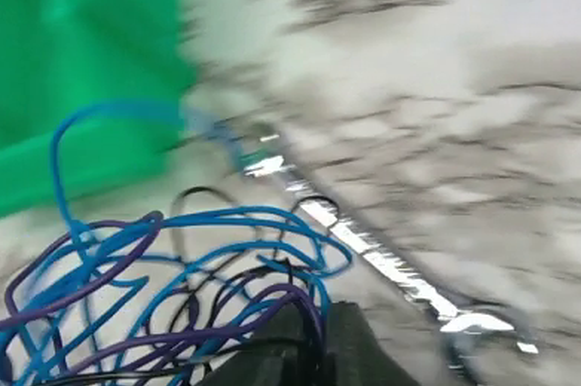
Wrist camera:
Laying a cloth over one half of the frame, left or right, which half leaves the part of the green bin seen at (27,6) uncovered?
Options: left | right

right

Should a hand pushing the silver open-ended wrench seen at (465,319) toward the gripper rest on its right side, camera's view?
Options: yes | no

yes

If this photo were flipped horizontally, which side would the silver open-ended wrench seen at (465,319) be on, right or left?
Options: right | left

left

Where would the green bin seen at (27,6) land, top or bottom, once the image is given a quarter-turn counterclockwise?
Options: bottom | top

bottom

